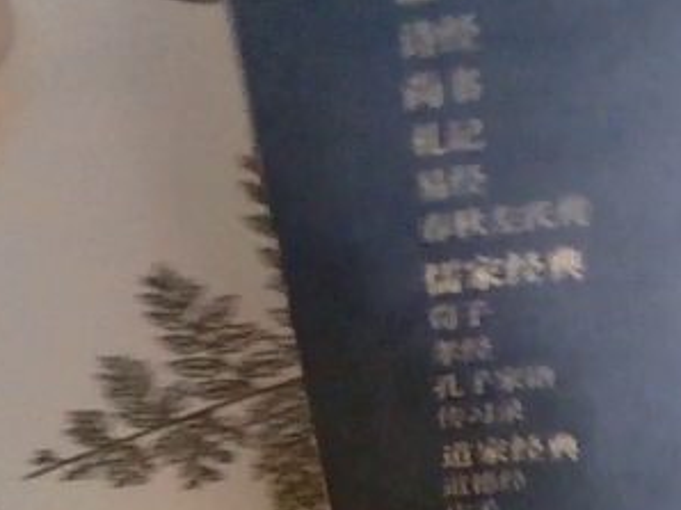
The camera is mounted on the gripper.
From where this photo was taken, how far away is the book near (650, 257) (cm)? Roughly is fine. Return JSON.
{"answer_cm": 7}
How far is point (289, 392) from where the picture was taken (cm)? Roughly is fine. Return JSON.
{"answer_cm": 8}
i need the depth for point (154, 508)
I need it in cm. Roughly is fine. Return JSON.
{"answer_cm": 8}
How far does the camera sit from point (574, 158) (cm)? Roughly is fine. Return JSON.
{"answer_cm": 6}
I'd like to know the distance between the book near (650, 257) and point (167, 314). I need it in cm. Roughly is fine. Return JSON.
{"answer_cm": 4}
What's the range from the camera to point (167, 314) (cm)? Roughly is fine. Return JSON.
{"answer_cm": 7}
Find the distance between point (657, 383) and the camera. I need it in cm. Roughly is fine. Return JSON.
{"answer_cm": 7}
